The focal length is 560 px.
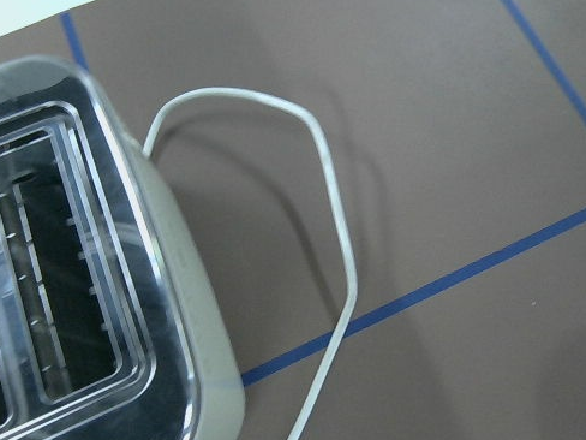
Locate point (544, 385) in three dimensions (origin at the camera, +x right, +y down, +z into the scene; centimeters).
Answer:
(19.2, 12.6, 41.8)

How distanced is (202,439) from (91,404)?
5.4cm

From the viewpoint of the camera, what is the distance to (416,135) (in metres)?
0.490

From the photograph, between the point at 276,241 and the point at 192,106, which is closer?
the point at 276,241

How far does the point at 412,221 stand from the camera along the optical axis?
46.5cm

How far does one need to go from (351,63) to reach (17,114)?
0.302 metres

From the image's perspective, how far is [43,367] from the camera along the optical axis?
26.8cm

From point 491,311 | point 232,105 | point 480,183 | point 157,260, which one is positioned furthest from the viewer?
point 232,105

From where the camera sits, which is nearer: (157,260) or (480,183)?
(157,260)

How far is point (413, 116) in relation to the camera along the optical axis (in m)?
0.496

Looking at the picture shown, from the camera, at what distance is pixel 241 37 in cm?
53.2

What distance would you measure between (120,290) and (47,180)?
0.090 m

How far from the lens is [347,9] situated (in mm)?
536

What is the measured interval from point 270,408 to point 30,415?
0.203 m

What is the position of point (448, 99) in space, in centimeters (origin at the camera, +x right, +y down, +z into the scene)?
(14.1, -11.0, 49.9)

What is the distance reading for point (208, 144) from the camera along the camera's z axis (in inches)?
19.63

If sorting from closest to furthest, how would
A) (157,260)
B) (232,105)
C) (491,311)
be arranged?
(157,260)
(491,311)
(232,105)

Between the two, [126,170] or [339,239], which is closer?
[126,170]

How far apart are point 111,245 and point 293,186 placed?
0.222 m

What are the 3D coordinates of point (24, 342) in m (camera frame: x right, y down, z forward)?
(-0.126, 0.057, 0.269)

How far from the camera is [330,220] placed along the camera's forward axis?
0.469 meters

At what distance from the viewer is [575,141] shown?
1.572ft

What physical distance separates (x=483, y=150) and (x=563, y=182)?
7.3 centimetres
